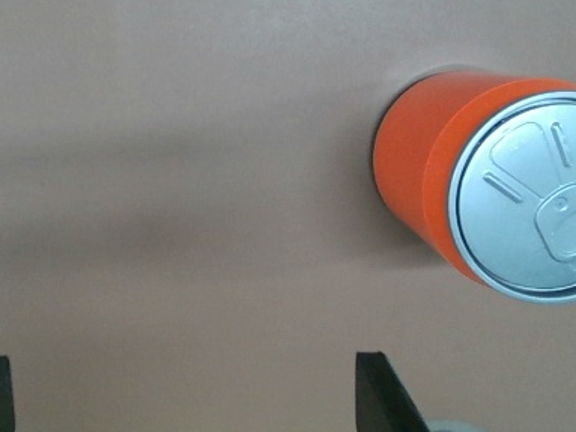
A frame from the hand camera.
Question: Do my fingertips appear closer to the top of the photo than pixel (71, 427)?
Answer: yes

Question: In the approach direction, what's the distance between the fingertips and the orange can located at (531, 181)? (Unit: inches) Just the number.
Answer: 10.7

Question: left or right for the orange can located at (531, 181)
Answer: right

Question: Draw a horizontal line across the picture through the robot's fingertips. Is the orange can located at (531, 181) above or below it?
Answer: above

